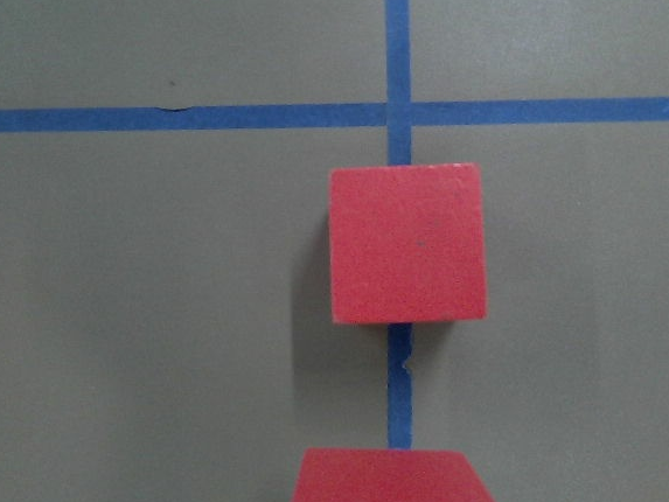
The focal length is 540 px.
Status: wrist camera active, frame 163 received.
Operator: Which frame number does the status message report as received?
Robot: Frame 163
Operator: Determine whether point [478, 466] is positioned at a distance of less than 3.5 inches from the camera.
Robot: no
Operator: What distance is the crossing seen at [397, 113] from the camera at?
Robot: about 8.9 inches
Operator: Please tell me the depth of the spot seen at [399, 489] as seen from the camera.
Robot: about 5.6 inches
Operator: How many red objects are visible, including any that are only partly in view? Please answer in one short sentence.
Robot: Two red objects are visible.
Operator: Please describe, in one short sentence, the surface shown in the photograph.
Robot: The surface is plain, flat and grey, with blue lines across it.
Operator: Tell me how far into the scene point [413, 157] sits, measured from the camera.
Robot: about 8.9 inches
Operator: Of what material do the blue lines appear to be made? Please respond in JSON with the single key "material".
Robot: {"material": "adhesive tape"}
